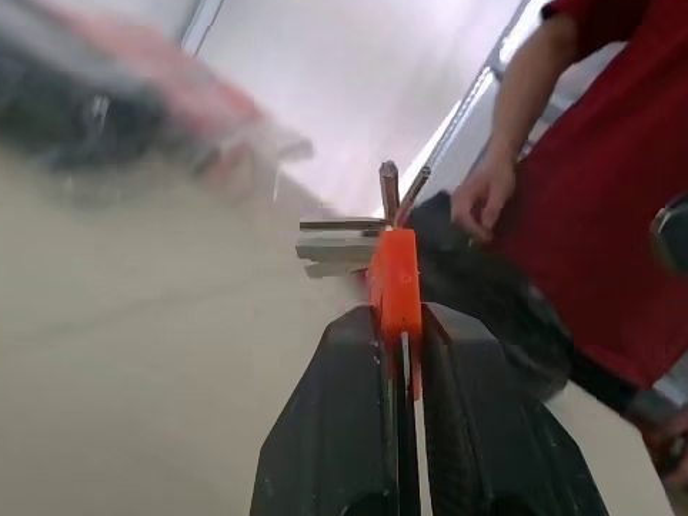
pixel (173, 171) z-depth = 49.1 centimeters
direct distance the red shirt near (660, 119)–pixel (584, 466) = 73.5 centimeters
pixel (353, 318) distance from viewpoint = 8.8 centimeters
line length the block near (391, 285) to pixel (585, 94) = 78.0 centimeters
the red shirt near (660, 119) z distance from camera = 67.8 centimeters
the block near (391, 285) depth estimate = 9.3 centimeters
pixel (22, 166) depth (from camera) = 34.6 centimeters
